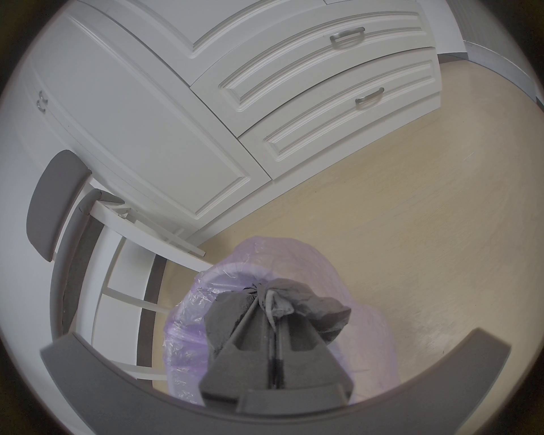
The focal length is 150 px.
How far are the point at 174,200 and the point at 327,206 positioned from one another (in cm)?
53.7

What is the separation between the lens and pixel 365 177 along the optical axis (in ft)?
1.251

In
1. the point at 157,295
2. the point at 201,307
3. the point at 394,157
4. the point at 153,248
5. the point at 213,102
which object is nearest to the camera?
the point at 201,307

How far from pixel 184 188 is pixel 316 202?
0.450 m

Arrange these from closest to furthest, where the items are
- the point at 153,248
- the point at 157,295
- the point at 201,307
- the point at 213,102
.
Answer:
the point at 201,307 → the point at 153,248 → the point at 213,102 → the point at 157,295

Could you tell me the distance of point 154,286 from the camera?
0.762 m

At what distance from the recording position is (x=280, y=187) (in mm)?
527

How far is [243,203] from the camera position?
561 millimetres

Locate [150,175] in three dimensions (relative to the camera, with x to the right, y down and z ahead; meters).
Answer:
(-0.408, -0.144, 0.397)

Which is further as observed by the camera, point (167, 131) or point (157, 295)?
point (157, 295)

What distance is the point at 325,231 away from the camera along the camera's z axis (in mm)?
374

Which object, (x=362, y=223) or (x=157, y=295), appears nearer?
(x=362, y=223)

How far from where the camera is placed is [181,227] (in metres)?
0.604

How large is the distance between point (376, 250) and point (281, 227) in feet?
0.921

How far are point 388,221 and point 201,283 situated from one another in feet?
1.261

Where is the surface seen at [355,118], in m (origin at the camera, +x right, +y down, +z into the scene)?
(0.252, -0.299, 0.352)

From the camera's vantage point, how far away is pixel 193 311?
0.158m

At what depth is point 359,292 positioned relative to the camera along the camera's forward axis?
0.252 meters

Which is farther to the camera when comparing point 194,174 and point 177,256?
point 194,174

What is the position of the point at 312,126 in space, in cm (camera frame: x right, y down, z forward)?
(11.7, -25.9, 37.0)

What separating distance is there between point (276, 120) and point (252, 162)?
0.471 feet

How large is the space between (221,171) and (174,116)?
212 mm

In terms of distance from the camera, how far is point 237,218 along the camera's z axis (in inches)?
24.47
